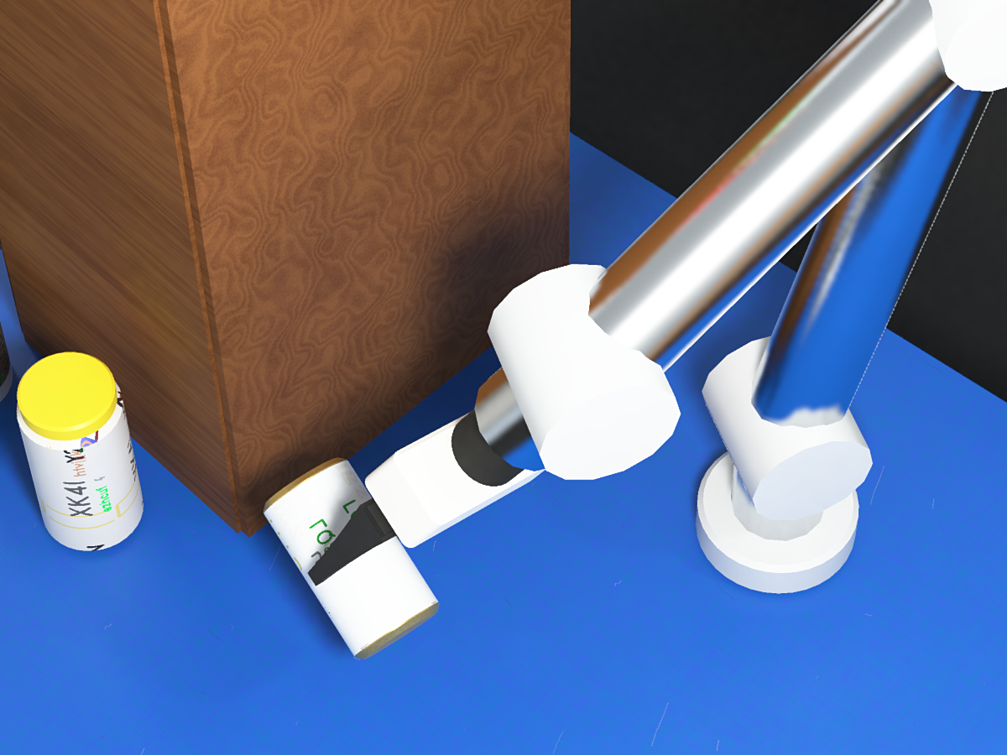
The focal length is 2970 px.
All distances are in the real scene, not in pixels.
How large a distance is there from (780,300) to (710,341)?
0.07 meters

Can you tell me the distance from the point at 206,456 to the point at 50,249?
0.18m

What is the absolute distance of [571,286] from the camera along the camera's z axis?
1734 millimetres

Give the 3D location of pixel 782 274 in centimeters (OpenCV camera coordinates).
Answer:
(21.2, -7.8, 225.9)

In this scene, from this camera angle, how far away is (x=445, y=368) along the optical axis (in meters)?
2.19

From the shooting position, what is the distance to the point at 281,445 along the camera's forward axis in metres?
2.08

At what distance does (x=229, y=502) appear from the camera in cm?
210.1

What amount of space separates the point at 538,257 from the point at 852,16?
363 mm

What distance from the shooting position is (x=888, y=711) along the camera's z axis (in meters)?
2.04

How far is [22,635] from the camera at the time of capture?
6.829 feet

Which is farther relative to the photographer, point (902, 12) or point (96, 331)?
point (96, 331)

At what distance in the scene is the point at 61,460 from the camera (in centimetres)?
202.3

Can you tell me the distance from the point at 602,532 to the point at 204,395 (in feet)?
1.03

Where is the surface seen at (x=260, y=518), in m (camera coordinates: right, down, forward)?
(-0.174, 0.101, 2.122)

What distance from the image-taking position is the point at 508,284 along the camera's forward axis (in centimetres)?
218.3

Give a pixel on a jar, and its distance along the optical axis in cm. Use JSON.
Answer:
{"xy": [80, 450], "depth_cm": 201.5}
